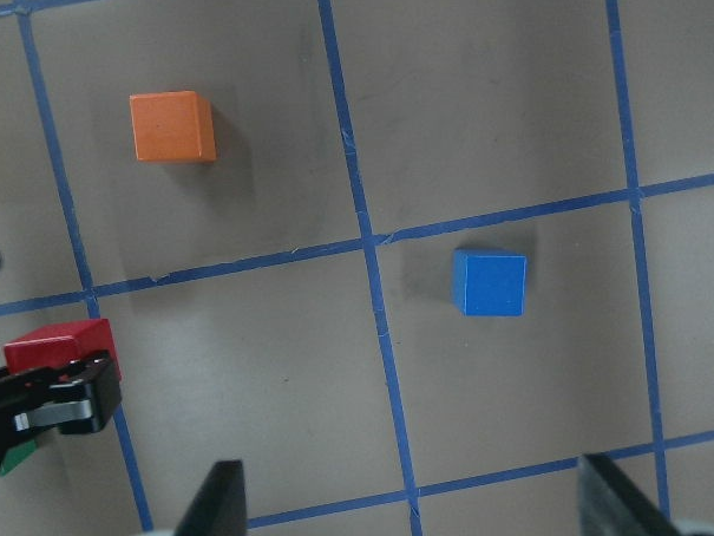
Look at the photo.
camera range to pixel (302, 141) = 465 millimeters.
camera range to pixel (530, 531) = 518 millimeters.
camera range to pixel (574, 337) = 493 millimeters.
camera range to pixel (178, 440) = 499 millimeters.
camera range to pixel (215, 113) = 461 millimeters.
